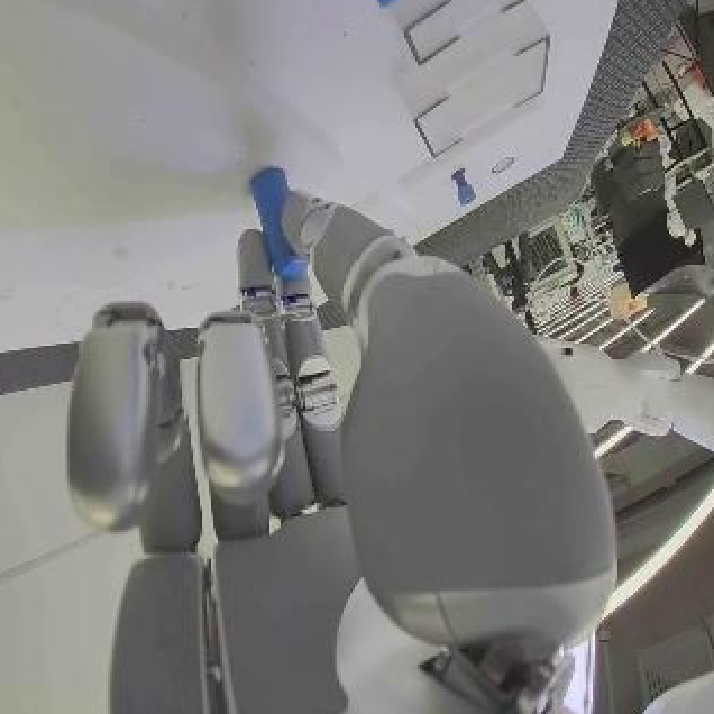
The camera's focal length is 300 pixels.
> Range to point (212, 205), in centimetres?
I'd say 12.6 cm.
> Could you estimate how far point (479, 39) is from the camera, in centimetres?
Somewhere near 8.3 cm.
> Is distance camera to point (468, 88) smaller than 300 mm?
yes
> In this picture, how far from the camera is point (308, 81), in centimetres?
9.5 cm, roughly.
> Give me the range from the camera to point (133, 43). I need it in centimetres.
About 5.2 cm from the camera.
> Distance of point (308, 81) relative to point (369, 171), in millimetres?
80 mm or so.
